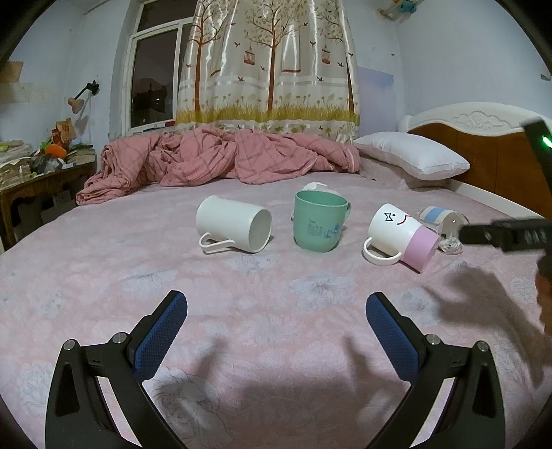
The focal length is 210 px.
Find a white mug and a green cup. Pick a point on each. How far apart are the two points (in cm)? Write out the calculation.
White mug: pixel (235, 228), depth: about 31.9 cm
Green cup: pixel (319, 221), depth: about 32.7 cm
Offset across the image: about 13.1 cm
Depth offset = 32.7 - 31.9 = 0.8 cm
Total distance = sqrt(offset across the image^2 + depth offset^2) = sqrt(13.1^2 + 0.8^2) = 13.1 cm
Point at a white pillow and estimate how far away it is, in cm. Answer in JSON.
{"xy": [411, 155], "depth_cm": 75.7}
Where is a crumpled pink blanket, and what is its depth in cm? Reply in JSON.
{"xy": [221, 159], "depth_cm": 95.7}
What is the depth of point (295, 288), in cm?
24.9
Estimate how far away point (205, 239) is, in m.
0.346
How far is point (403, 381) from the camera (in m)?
0.110
